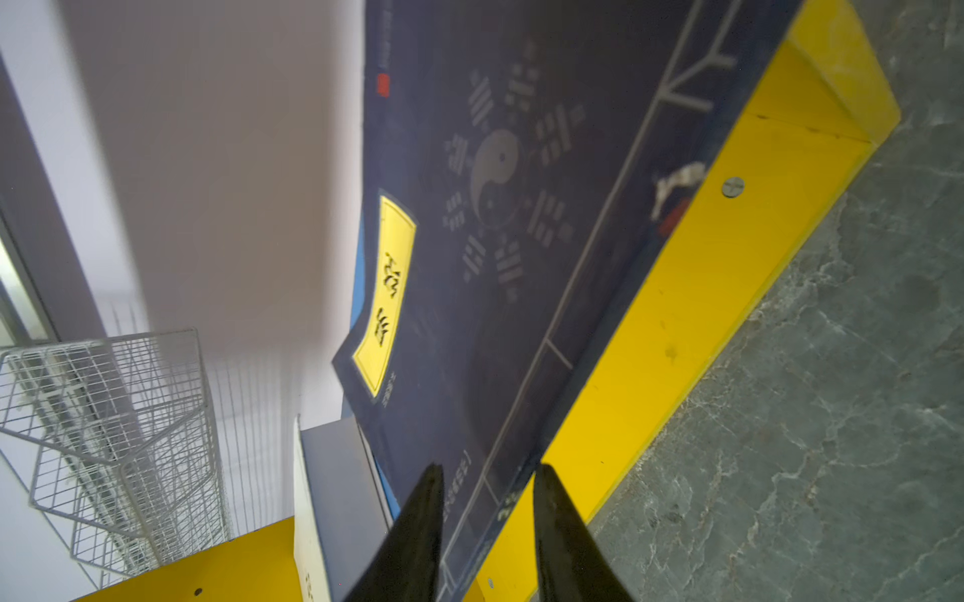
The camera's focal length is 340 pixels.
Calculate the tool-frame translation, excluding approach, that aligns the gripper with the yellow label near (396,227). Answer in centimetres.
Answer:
left: 3.8 cm / up: 4.3 cm
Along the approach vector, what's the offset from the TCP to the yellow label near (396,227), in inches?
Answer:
approx. 3.3 in
